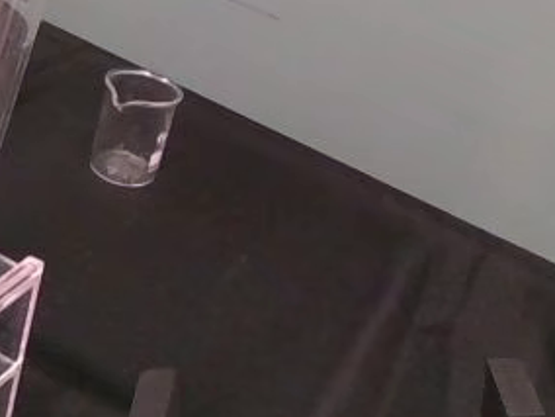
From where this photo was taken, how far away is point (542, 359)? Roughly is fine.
Somewhere near 39 cm.

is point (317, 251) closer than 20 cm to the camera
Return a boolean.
false

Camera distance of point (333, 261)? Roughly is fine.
Roughly 40 cm.

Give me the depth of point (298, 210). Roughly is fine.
Depth: 43 cm.

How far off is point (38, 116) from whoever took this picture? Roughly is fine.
It's roughly 42 cm from the lens.

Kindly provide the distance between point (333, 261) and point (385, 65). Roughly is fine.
Close to 38 cm.

